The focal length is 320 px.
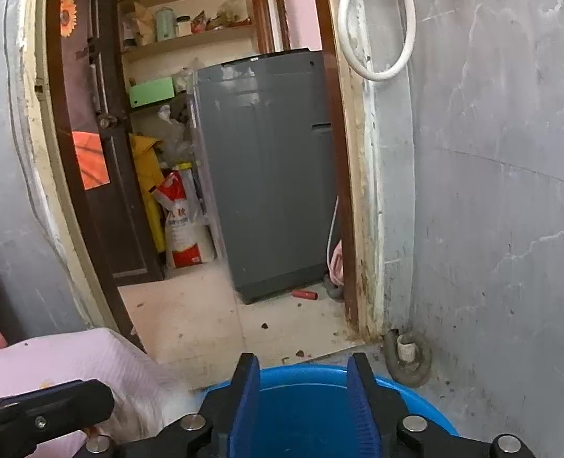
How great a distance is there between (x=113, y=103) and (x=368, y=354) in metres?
1.44

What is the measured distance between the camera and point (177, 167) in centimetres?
156.8

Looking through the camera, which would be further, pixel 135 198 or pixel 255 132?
pixel 135 198

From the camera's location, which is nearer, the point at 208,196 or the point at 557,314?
the point at 557,314

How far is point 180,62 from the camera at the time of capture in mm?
1670

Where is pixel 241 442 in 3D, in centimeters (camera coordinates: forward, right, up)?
(7.1, -1.2, -5.5)

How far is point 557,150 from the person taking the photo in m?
0.33

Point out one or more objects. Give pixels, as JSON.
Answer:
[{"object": "blue basin", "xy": [441, 421]}]

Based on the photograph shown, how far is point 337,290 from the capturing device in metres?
1.13

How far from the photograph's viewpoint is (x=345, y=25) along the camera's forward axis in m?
0.48

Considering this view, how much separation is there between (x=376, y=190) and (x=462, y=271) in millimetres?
275

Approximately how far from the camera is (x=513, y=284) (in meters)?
0.46

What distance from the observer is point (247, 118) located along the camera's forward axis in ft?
3.21

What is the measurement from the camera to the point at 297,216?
1.12 m

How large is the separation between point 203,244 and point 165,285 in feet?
0.95

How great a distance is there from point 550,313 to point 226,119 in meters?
0.96

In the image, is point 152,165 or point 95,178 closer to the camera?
point 95,178

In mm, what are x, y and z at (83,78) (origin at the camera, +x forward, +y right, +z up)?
(1156, -904, 729)
